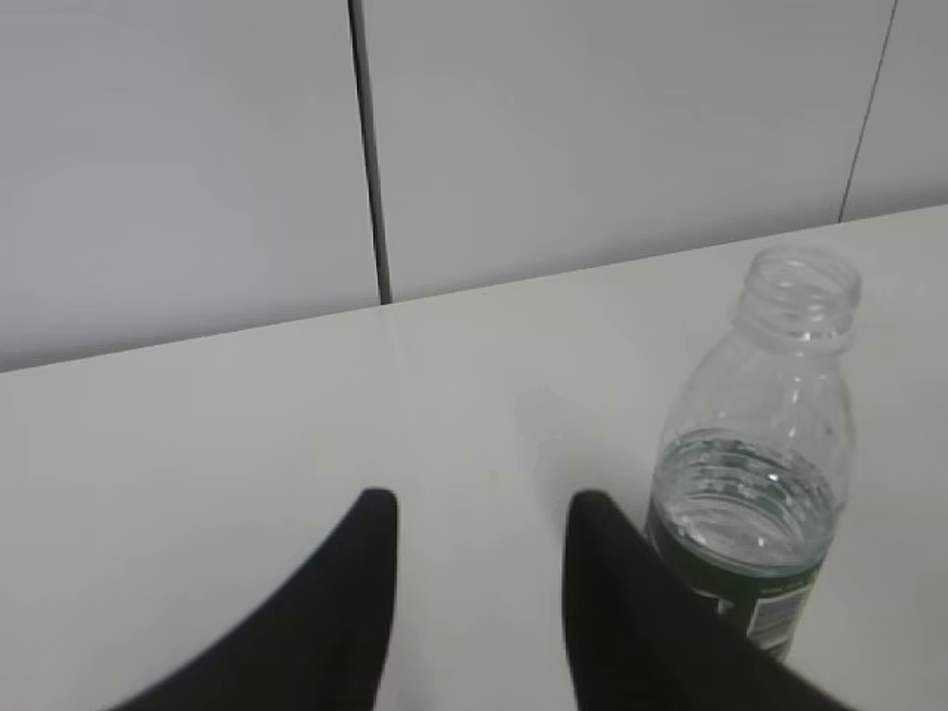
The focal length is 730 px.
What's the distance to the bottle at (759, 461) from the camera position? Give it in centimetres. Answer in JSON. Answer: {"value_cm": 22.4}
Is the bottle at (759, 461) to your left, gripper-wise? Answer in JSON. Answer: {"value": false}
